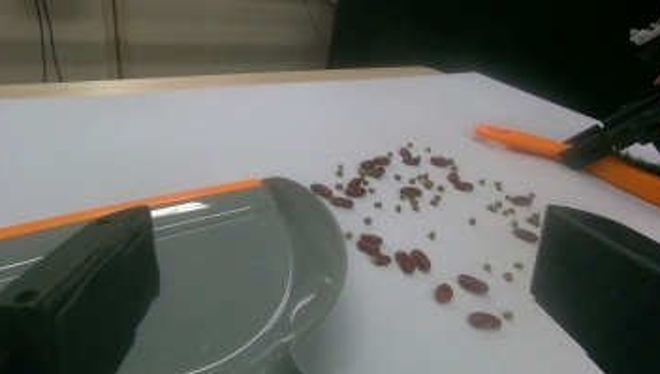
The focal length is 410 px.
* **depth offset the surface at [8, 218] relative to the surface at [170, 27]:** -118.5 cm
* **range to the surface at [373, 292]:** 21.8 cm
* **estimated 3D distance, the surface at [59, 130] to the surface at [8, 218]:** 11.4 cm
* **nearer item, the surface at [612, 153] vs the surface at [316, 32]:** the surface at [612, 153]
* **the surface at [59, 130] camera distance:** 30.1 cm
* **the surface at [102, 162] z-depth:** 27.5 cm
